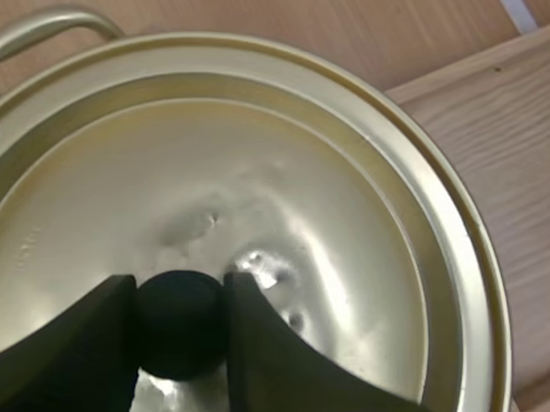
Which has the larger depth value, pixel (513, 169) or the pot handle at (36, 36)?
pixel (513, 169)
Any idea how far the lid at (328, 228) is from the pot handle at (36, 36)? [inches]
4.2 inches
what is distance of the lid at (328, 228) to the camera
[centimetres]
14.9 centimetres
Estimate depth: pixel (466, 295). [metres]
0.148 metres
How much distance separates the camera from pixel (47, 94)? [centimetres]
13.8 centimetres
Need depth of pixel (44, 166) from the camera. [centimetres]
14.1 centimetres
